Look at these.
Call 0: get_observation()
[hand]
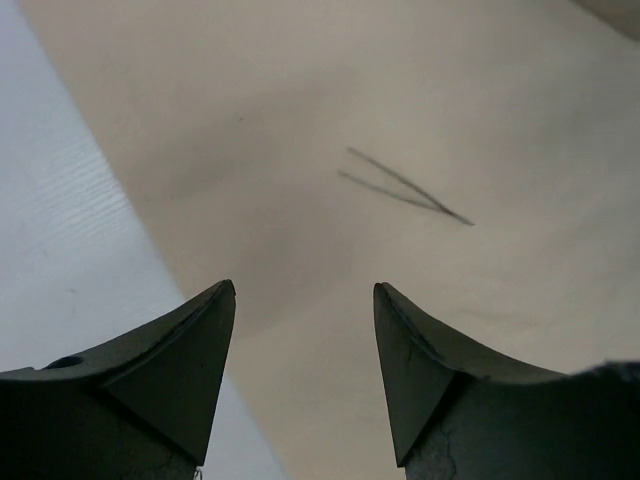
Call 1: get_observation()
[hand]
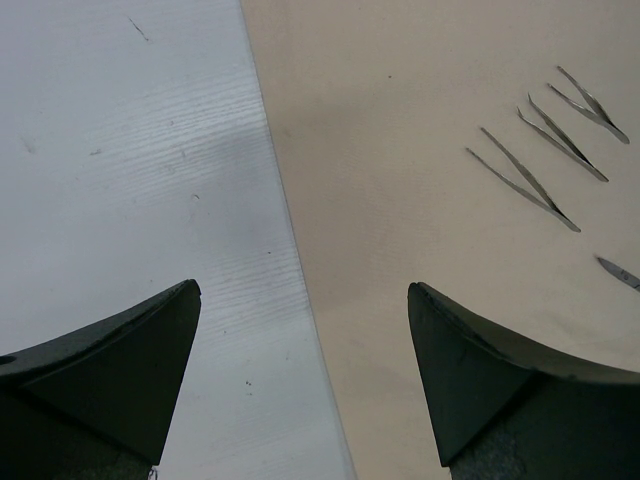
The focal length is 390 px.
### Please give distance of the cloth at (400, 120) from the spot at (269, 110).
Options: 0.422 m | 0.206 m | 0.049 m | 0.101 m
0.101 m

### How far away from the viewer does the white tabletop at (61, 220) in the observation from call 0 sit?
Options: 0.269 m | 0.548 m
0.269 m

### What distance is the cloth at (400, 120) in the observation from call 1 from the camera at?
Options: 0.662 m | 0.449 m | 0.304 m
0.304 m

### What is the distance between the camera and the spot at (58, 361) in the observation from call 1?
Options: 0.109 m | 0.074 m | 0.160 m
0.074 m

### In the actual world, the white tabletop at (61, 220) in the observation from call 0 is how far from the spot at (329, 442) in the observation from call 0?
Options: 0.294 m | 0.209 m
0.294 m

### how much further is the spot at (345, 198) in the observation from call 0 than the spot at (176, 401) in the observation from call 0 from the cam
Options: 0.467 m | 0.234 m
0.234 m

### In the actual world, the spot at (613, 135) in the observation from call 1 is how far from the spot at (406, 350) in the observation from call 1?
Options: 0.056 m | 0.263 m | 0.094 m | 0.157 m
0.263 m

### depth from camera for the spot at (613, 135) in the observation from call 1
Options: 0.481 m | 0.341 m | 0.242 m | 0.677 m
0.341 m

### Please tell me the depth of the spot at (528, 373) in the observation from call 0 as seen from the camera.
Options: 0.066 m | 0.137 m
0.066 m

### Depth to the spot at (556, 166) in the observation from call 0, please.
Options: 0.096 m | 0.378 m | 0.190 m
0.378 m

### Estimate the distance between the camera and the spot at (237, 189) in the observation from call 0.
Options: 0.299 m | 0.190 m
0.299 m

